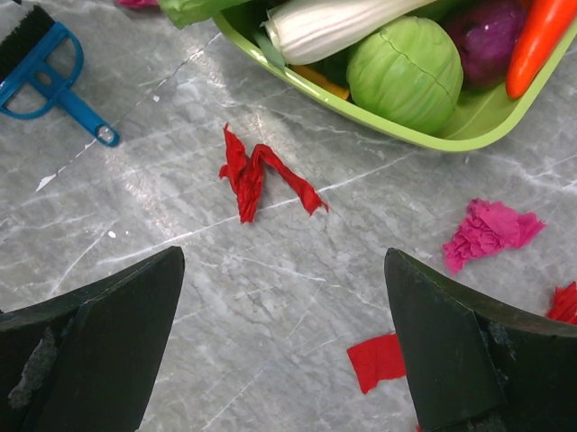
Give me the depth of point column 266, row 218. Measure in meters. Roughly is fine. roughly 0.35 m
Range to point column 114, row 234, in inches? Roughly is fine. roughly 14 in
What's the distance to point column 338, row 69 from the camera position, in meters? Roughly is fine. roughly 0.33 m
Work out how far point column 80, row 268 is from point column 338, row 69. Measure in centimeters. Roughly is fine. roughly 32 cm
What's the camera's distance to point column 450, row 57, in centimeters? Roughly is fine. roughly 25 cm
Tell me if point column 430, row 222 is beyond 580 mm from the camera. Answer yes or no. no
